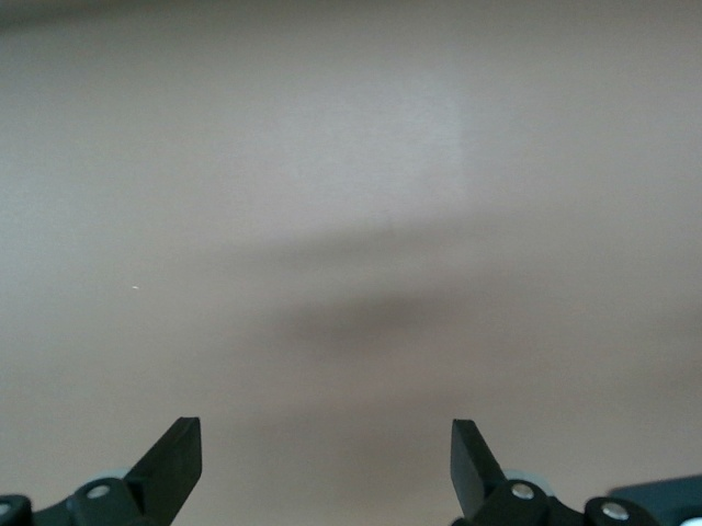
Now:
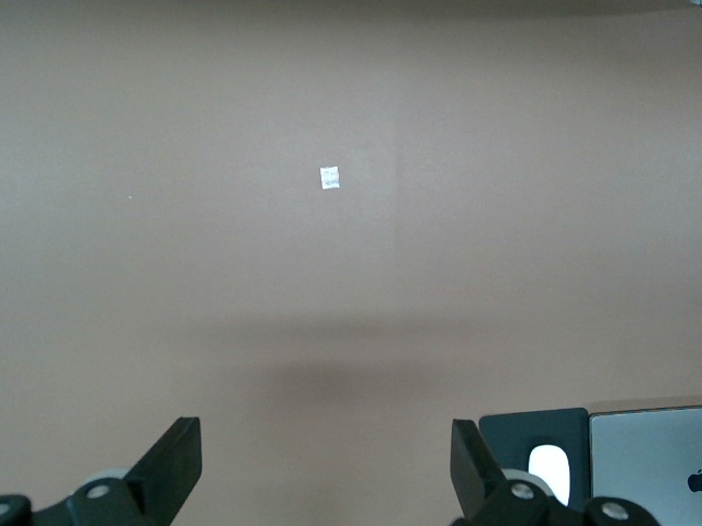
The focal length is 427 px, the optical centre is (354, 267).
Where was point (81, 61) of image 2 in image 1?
[40, 127]
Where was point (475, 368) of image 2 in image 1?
[596, 435]
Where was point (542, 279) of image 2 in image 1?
[678, 316]
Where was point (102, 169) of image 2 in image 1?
[95, 259]
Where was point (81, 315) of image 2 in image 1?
[109, 430]
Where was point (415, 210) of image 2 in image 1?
[499, 252]
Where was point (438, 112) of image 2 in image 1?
[517, 115]
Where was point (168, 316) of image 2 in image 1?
[209, 420]
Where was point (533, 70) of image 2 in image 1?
[651, 30]
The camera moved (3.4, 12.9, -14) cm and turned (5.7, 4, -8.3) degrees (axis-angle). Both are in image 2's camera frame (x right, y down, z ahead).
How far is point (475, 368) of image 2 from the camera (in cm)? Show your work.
In image 1: (596, 435)
Lens distortion: small
Corrected for the turn = (596, 435) rotated by (-5.7, -4, 8.3) degrees = (539, 511)
Parallax in y = 511 - 368 = 143 px
Pixels from centre = 511 - 267 = 244 px
Depth = (focal length · move down - pixels from centre · move ahead) / parallax = (427 · 12.9 - 244 · (-14)) / 143 = (5508.3 - (-3416)) / 143 = 8924.3 / 143 = 62.4 cm
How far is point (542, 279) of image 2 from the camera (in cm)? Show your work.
In image 1: (678, 316)
Lens distortion: small
Corrected for the turn = (678, 316) rotated by (-5.7, -4, 8.3) degrees = (627, 399)
Parallax in y = 399 - 279 = 120 px
Pixels from centre = 399 - 267 = 132 px
Depth = (focal length · move down - pixels from centre · move ahead) / parallax = (427 · 12.9 - 132 · (-14)) / 120 = (5508.3 - (-1848)) / 120 = 7356.3 / 120 = 61.3 cm
